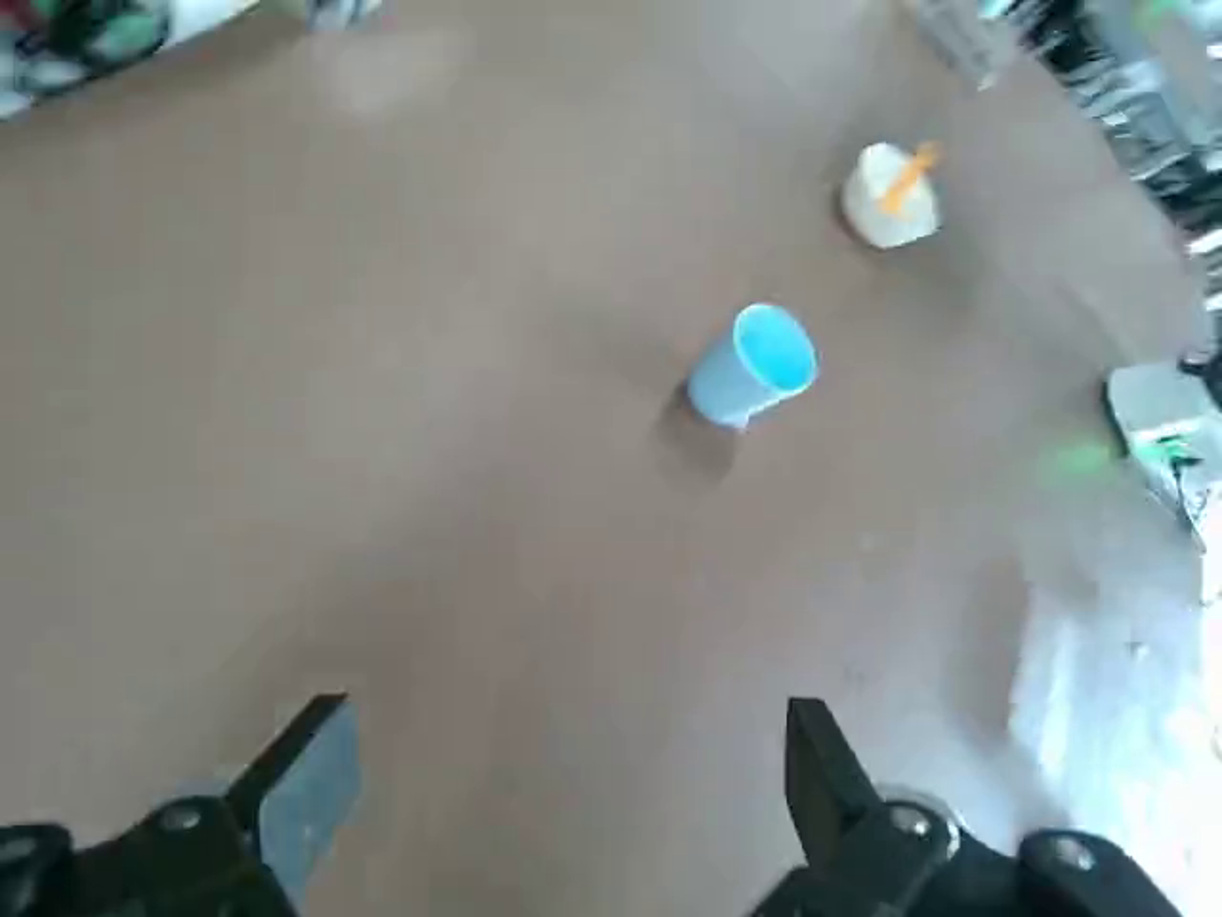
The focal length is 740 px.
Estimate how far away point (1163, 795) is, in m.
0.78
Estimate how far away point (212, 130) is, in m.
0.48
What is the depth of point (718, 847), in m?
0.50
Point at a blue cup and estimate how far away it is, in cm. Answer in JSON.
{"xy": [760, 363], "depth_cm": 59.8}
